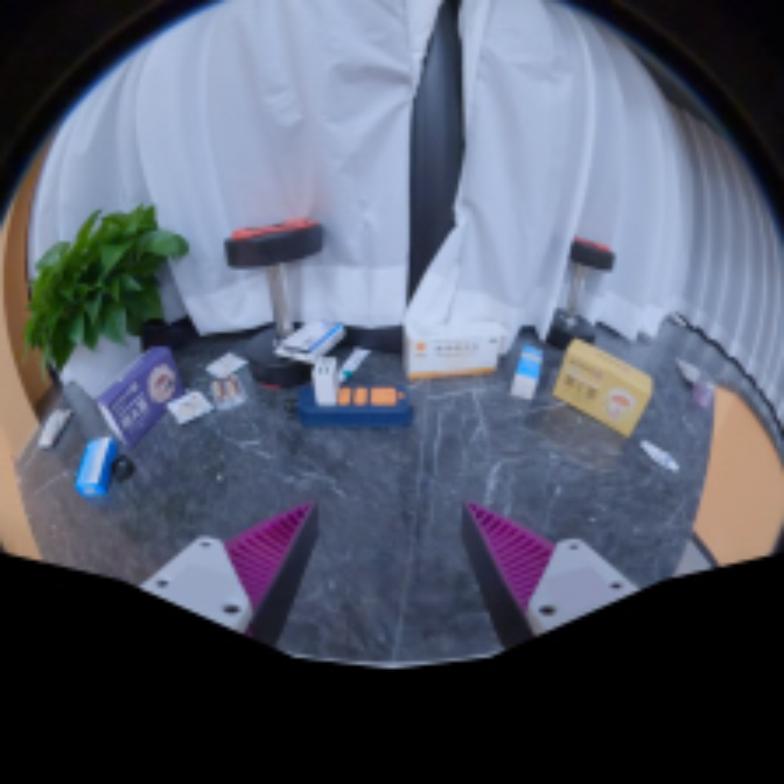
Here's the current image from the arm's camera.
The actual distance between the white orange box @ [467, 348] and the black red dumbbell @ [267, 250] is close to 360 mm.
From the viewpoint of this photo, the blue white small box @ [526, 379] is 483 mm away.
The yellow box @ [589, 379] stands 99 mm high.
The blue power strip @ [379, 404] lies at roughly 433 mm from the camera.
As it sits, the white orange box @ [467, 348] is 79 mm tall.
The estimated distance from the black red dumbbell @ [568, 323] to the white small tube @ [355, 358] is 521 mm.
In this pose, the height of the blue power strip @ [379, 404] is 31 mm.
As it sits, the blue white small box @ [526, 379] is 44 mm tall.
